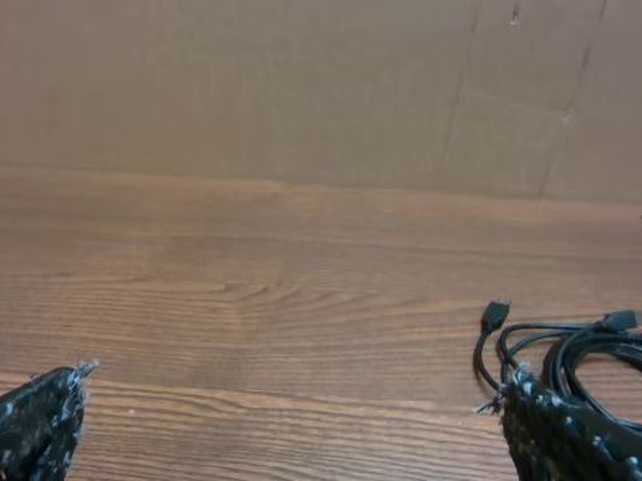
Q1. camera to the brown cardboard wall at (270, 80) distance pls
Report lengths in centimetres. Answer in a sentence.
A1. In camera coordinates, the brown cardboard wall at (270, 80) has a depth of 56.1 centimetres.

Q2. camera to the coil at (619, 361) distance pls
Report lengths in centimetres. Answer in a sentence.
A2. In camera coordinates, the coil at (619, 361) has a depth of 35.1 centimetres.

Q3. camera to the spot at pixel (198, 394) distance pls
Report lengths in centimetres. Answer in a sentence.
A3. In camera coordinates, the spot at pixel (198, 394) has a depth of 29.4 centimetres.

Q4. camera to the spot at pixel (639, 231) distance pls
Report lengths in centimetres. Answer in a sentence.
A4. In camera coordinates, the spot at pixel (639, 231) has a depth of 55.5 centimetres.

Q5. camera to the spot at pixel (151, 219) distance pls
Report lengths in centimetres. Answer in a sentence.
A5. In camera coordinates, the spot at pixel (151, 219) has a depth of 50.0 centimetres.

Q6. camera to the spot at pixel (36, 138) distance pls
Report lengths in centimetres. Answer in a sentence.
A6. In camera coordinates, the spot at pixel (36, 138) has a depth of 60.2 centimetres.

